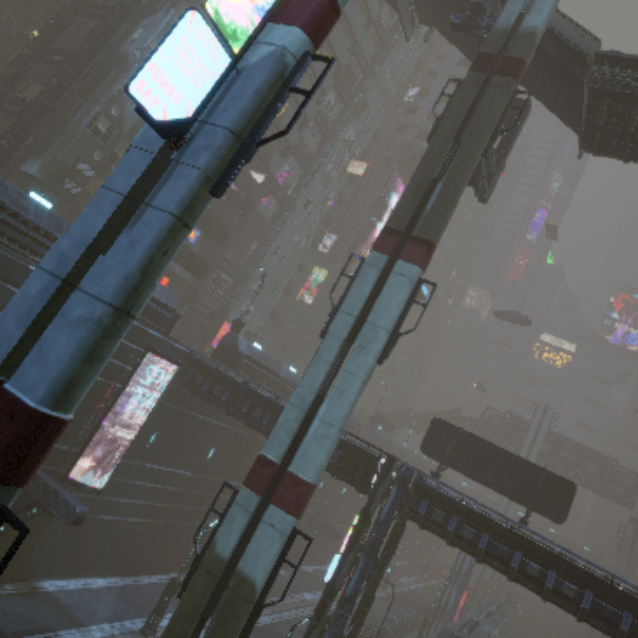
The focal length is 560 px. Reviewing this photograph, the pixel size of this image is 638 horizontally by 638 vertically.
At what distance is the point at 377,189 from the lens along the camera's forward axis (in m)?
63.8

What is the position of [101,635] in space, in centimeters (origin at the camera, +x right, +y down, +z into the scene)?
(-907, 1331, 2740)

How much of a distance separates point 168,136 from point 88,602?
26686 mm

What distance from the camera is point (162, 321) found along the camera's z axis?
29224 mm

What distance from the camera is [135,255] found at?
959 cm

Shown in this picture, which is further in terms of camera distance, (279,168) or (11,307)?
(279,168)

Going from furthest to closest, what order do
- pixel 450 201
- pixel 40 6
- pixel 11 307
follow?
pixel 40 6, pixel 450 201, pixel 11 307

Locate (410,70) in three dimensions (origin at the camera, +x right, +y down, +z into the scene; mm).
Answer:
(10982, -29814, 62565)

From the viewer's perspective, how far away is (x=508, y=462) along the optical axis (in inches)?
1115

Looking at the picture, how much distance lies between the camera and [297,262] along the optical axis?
59.0m

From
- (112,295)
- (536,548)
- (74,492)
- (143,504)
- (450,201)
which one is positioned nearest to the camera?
(112,295)

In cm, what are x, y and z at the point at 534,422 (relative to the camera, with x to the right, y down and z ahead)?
(2856, 1330, 7291)

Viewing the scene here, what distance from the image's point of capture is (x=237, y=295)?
162 feet

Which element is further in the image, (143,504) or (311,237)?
(311,237)

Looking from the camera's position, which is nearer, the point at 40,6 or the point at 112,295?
the point at 112,295

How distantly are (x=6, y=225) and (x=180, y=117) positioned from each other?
576 inches

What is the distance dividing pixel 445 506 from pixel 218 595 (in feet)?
31.8

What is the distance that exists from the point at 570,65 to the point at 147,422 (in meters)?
26.8

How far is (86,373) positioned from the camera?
9449mm

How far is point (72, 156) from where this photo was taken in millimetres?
33383

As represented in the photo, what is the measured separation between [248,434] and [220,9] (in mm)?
32247

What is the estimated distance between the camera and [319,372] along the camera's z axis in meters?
19.6

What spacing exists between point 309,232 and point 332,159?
26.2 feet
